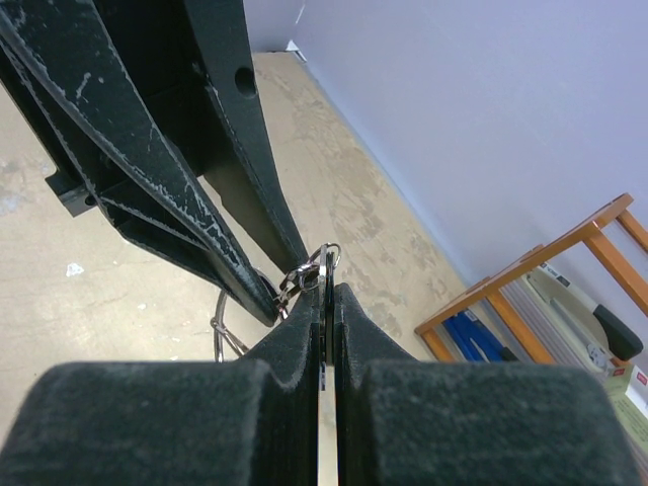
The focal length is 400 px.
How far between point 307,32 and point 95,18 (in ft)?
2.756

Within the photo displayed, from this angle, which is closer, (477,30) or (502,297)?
(502,297)

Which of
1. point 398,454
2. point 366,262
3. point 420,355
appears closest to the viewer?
point 398,454

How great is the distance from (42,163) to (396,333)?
20.48 inches

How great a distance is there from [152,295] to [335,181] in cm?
35.8

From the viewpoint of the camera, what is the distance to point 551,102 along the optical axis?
54.3cm

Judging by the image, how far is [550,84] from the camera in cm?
53.8

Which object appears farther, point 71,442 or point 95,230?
point 95,230

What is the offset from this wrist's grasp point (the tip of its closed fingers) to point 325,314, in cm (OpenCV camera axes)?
(0.0, 0.3, -3.9)

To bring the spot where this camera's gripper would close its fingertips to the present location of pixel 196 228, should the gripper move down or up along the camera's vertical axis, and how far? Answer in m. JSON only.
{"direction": "up", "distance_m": 0.022}

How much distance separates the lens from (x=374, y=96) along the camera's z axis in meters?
0.760

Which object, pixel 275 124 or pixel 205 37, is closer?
pixel 205 37

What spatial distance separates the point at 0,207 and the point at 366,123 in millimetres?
599

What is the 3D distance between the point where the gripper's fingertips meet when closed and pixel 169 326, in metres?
0.366

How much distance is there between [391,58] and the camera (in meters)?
0.709

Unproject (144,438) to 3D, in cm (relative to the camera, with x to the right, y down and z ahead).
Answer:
(-1.4, 1.5, 3.1)

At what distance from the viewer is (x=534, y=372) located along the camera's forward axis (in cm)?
3.4

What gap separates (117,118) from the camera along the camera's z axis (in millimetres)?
108

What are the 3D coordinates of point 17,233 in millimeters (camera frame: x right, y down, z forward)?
(-350, -17, 439)

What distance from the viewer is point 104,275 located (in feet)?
1.493

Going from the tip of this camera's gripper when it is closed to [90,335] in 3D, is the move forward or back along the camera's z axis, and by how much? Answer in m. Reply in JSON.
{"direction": "forward", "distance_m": 0.270}

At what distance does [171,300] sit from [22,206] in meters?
0.202

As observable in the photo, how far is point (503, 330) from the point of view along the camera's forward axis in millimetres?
622

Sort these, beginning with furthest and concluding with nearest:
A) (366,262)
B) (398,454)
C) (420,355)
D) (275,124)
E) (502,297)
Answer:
(275,124) → (366,262) → (420,355) → (502,297) → (398,454)

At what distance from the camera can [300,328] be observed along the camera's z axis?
0.097 meters

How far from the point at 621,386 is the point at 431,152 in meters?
0.443

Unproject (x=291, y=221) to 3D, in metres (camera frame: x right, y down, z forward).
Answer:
(-0.015, -0.010, 0.149)
